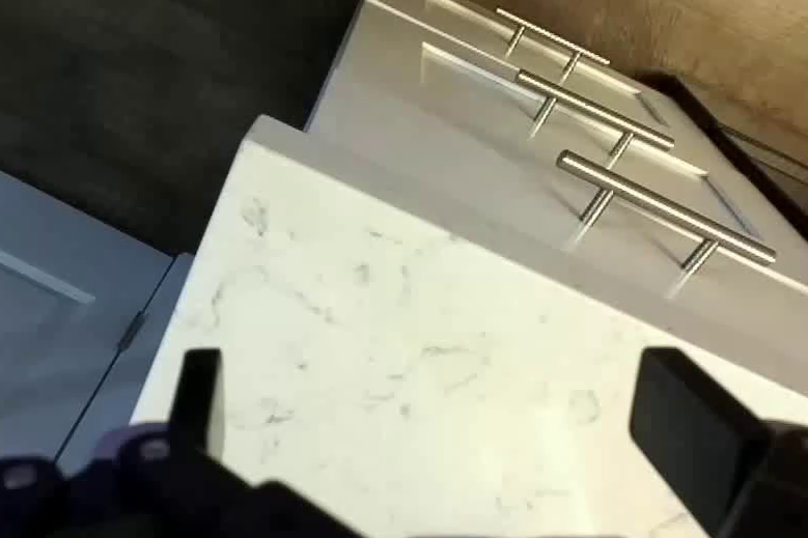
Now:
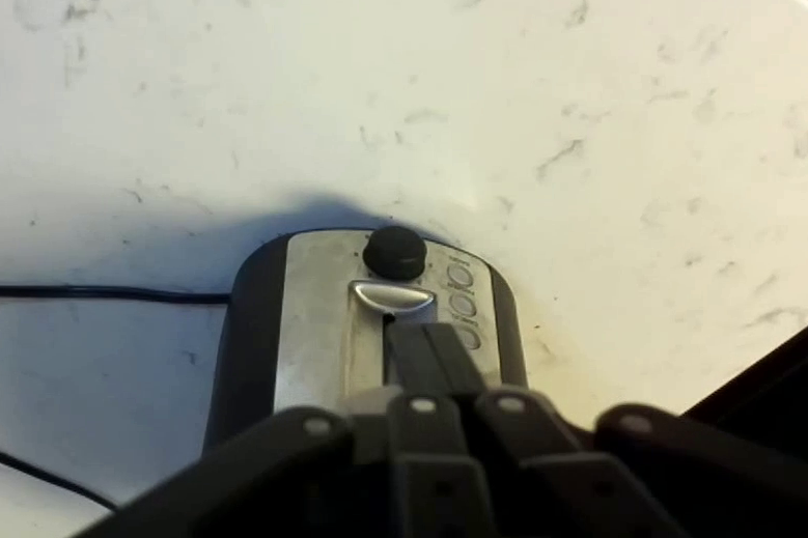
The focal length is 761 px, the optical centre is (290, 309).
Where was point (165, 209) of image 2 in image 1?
out of view
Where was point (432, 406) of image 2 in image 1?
on the gripper
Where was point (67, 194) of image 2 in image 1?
out of view
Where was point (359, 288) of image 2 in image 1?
out of view
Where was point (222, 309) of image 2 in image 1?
out of view
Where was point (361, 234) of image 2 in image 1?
out of view
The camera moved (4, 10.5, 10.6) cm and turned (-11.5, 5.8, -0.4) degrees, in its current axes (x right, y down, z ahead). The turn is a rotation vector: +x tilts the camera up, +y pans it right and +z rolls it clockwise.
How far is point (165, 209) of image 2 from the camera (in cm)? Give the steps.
Match in image 1: out of view, so can't triangulate
Depth ~ 39.8 cm
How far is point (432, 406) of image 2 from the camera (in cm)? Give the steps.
Match in image 1: it moves with the camera, so can't triangulate
Depth ~ 12.7 cm
